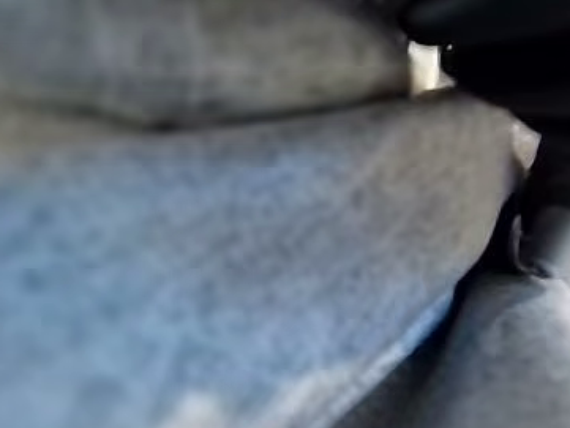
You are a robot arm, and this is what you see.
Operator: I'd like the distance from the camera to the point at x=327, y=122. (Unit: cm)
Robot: I'd estimate 7.2 centimeters.
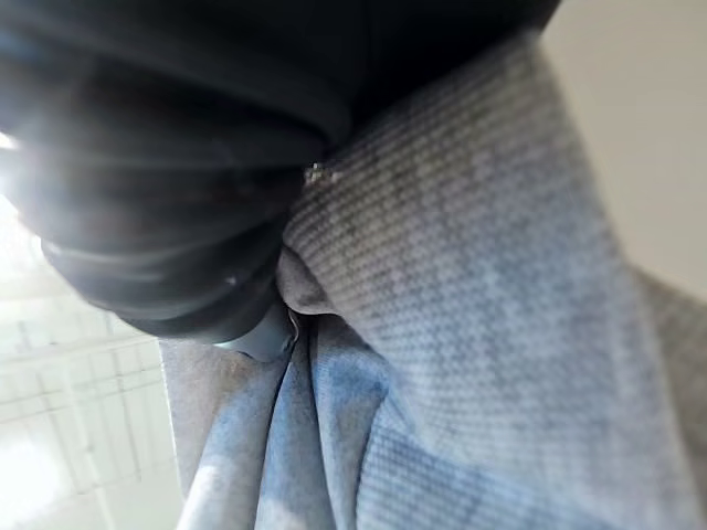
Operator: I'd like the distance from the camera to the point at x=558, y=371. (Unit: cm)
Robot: I'd estimate 6.7 centimeters.
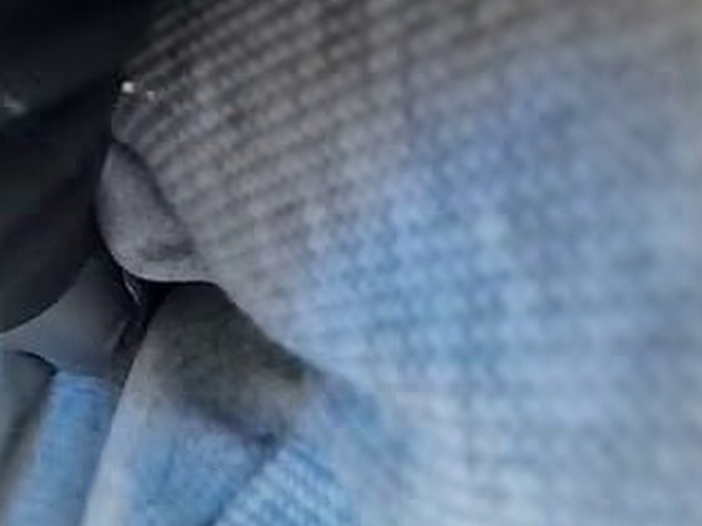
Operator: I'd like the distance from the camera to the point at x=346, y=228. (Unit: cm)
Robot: I'd estimate 7.2 centimeters.
